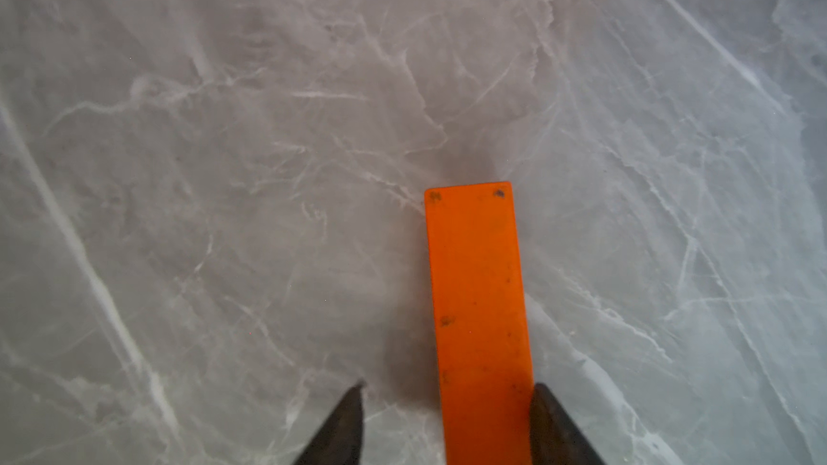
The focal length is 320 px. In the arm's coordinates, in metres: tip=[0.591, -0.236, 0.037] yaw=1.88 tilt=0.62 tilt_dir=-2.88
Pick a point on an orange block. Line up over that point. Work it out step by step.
Orange block: at (476, 273)
Spot straight below the gripper: (448, 399)
Gap right in the picture ≈ 0.008 m
Gap up in the picture ≈ 0.036 m
Picture right, in the arm's axes = (cos(yaw), sin(yaw)) = (cos(1.88), sin(1.88)) = (-0.304, 0.953)
Picture up, in the arm's axes = (-sin(yaw), cos(yaw)) = (-0.953, -0.304)
Move = gap right × picture right + gap up × picture up = 0.008 × (-0.304, 0.953) + 0.036 × (-0.953, -0.304) = (-0.037, -0.003) m
Goal = tip + move = (0.591, -0.236) + (-0.037, -0.003) = (0.554, -0.239) m
Distance to move = √((-0.037)² + (-0.003)²) = 0.037 m
Lined up already (within 0.02 m)? 0.037 ≥ 0.02, so no
